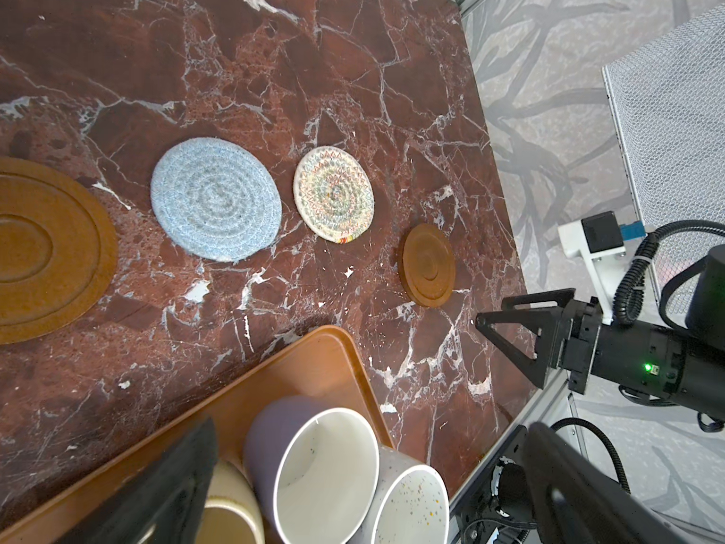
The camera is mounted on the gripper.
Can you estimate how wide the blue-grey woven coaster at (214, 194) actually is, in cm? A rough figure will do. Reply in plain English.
The estimated width of the blue-grey woven coaster at (214, 194) is 10 centimeters.

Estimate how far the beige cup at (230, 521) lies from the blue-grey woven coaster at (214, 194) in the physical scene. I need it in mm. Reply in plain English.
The actual distance between the blue-grey woven coaster at (214, 194) and the beige cup at (230, 521) is close to 225 millimeters.

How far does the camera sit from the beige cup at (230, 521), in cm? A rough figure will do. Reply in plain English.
The beige cup at (230, 521) appears at a camera distance of 18 centimeters.

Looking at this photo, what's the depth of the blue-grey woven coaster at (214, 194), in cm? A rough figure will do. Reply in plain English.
The blue-grey woven coaster at (214, 194) appears at a camera distance of 28 centimeters.

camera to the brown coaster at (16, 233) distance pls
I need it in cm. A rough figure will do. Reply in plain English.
Relative to the camera, the brown coaster at (16, 233) sits at a depth of 20 centimeters.

